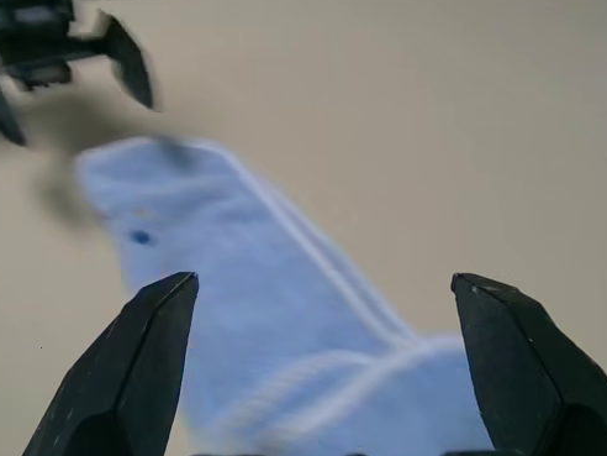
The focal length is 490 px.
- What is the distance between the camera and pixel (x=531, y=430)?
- Around 8.5 cm
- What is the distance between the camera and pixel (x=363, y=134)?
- Around 38.8 cm
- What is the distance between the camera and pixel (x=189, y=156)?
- Around 33.0 cm
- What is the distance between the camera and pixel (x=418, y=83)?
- Around 47.2 cm
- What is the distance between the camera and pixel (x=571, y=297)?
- Around 28.0 cm
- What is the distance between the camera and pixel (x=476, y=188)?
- Around 35.0 cm
